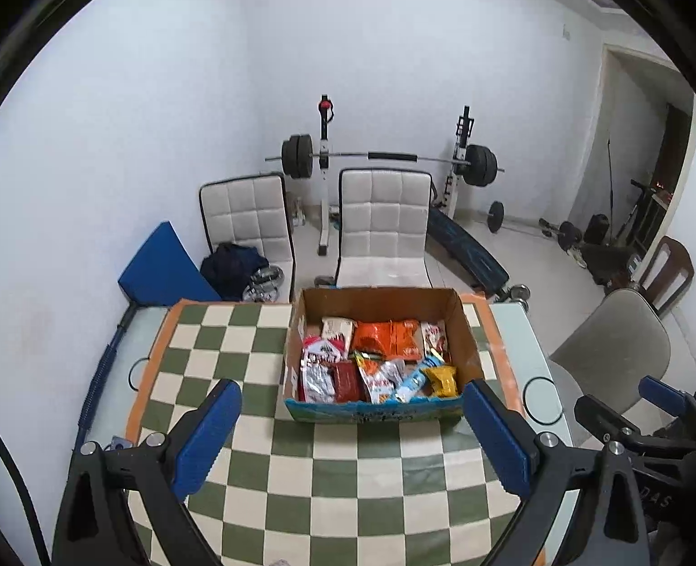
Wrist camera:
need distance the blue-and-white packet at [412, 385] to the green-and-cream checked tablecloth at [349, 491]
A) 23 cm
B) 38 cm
A) 23 cm
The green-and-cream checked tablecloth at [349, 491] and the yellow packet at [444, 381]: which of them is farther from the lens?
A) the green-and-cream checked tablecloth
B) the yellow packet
B) the yellow packet
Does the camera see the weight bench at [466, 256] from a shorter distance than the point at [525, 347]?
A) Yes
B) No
B) No
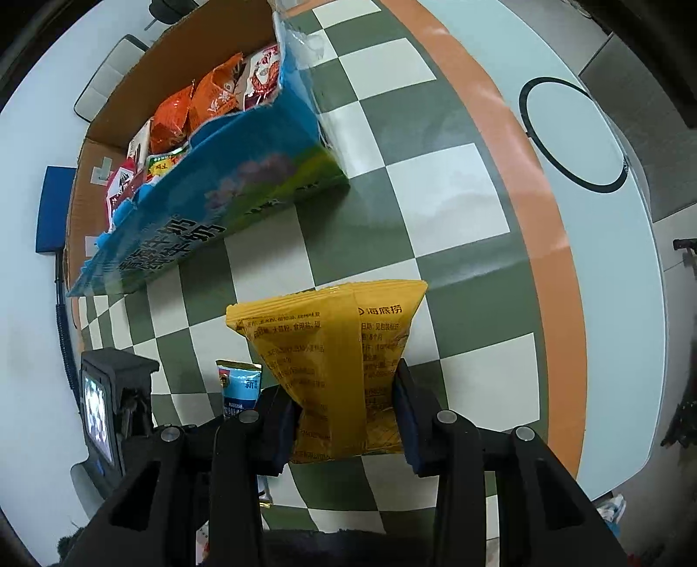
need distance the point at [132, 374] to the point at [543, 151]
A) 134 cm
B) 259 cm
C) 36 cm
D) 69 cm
C) 36 cm
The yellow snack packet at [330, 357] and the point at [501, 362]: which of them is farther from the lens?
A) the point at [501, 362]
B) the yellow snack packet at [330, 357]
A) the point at [501, 362]
